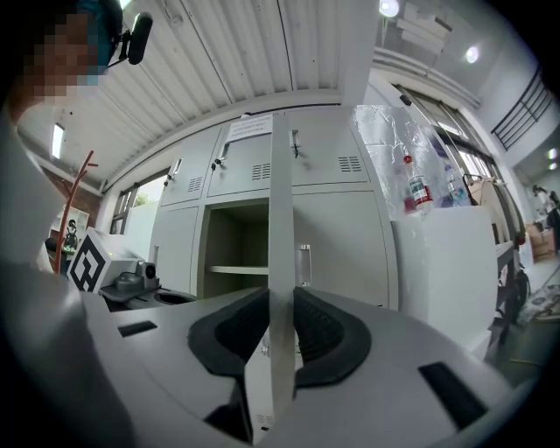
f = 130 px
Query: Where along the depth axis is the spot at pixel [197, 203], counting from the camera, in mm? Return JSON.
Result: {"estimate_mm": 443}
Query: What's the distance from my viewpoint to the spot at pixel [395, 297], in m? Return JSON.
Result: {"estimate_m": 0.254}
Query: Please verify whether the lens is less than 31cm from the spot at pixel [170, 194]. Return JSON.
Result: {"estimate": false}
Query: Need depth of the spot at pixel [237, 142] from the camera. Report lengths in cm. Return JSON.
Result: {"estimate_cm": 50.1}
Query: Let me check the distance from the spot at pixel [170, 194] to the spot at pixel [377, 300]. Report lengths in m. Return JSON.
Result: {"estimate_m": 0.854}
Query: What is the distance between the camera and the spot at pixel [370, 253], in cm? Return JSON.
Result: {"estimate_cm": 30.1}
